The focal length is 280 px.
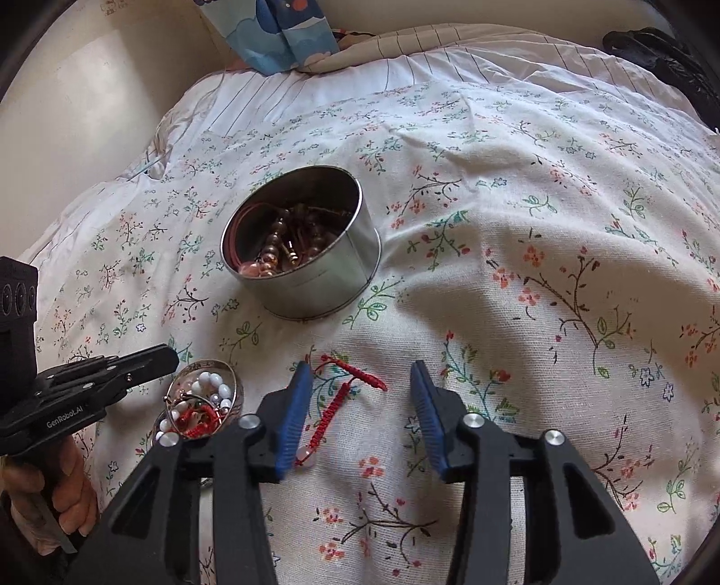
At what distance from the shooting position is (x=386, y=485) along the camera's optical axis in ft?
0.31

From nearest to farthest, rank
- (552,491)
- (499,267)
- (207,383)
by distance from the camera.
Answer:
(552,491) < (499,267) < (207,383)

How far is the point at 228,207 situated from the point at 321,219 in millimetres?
128

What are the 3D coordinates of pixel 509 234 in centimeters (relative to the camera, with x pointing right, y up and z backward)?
(7.1, 3.2, -11.7)

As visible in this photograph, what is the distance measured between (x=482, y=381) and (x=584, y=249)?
0.261 feet

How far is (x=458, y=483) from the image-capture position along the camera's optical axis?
8.7 centimetres

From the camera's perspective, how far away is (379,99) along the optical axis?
0.36 metres

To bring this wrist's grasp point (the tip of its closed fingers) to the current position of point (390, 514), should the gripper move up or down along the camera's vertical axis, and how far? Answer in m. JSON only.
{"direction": "down", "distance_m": 0.047}

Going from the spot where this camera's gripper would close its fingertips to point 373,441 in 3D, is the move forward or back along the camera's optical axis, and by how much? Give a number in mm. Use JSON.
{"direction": "back", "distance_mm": 19}

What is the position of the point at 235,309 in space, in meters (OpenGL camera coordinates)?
(-0.093, -0.005, -0.189)

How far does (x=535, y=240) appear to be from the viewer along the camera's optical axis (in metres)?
0.11

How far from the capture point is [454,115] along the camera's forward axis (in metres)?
0.24

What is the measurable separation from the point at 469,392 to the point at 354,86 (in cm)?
60.1

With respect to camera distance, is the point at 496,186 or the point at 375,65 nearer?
the point at 496,186

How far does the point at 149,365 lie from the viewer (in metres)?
0.13

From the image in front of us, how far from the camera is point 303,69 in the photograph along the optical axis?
24.31 inches

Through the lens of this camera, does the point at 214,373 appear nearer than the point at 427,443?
No

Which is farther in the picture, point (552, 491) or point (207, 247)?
point (207, 247)

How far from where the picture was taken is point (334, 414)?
5.00 inches

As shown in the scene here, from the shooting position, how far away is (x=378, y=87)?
0.41m

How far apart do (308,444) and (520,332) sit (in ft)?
0.36

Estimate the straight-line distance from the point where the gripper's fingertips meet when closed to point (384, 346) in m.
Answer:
0.02

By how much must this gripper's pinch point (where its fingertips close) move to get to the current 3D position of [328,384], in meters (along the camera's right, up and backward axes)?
(-0.018, -0.006, -0.010)

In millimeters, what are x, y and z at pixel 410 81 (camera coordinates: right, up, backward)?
(89, 401, -380)

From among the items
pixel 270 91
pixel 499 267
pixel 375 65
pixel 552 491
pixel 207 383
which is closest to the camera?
pixel 552 491

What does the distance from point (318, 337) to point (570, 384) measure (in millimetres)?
136

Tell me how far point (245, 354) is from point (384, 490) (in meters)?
0.12
